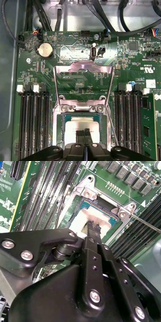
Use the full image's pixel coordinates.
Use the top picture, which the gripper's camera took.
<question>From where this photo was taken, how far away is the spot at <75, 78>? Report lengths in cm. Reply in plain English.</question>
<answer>Depth: 18.3 centimetres.</answer>
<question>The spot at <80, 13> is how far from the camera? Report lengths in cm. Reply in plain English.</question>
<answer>It's roughly 21.0 centimetres from the lens.</answer>
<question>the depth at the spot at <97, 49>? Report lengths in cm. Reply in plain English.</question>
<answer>I'd say 18.9 centimetres.</answer>
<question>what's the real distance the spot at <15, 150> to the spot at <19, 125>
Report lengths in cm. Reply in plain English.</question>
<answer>I get 3.2 centimetres.</answer>
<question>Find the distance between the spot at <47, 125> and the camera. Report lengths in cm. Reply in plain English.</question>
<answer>About 17.2 centimetres.</answer>
